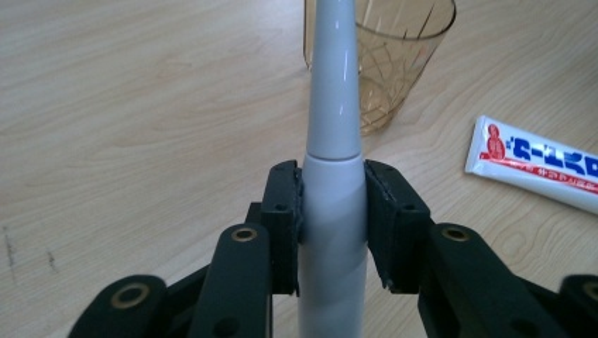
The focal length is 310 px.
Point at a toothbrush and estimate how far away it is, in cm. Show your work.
Position in the image: (333, 249)
Opposite edges: (303, 168), (363, 168)
Size in pixels = 363 - 303 = 60 px
Actual size ≈ 1.8 cm
Depth = focal length · actual size / size in pixels = 310 · 1.8 / 60 = 9.3 cm
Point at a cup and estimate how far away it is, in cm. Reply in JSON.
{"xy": [404, 26], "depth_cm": 22.3}
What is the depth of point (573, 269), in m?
0.218
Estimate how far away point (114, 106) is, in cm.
25.5
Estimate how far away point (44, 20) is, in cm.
29.3
